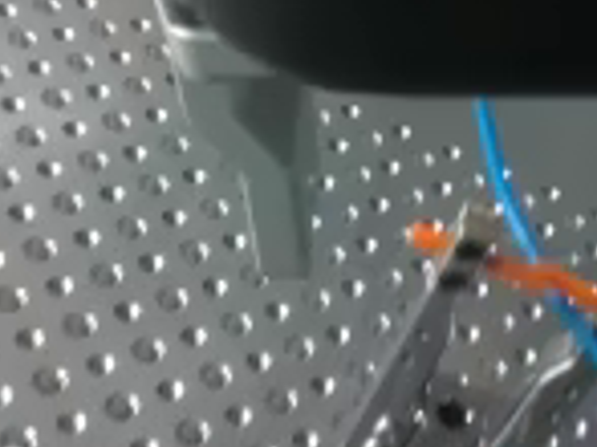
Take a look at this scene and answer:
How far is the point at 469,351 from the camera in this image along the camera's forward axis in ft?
1.264

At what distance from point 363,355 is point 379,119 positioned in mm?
106

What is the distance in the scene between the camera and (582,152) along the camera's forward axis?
46.7cm

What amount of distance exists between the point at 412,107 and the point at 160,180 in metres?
0.107

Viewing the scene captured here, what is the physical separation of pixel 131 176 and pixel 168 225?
0.022m

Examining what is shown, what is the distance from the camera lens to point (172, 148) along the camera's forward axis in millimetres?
412

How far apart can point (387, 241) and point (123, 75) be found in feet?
0.346

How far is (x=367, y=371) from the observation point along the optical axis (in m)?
0.371

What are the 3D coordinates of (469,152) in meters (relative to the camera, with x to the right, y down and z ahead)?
(0.062, -0.026, 0.448)

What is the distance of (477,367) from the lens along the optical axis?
0.383 metres

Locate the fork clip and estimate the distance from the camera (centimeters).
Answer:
(465, 396), 21.5 centimeters

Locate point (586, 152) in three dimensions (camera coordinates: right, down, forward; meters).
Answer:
(0.111, -0.027, 0.467)

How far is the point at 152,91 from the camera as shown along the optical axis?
42.3 cm

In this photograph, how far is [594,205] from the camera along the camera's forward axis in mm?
448

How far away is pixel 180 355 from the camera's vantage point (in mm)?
356
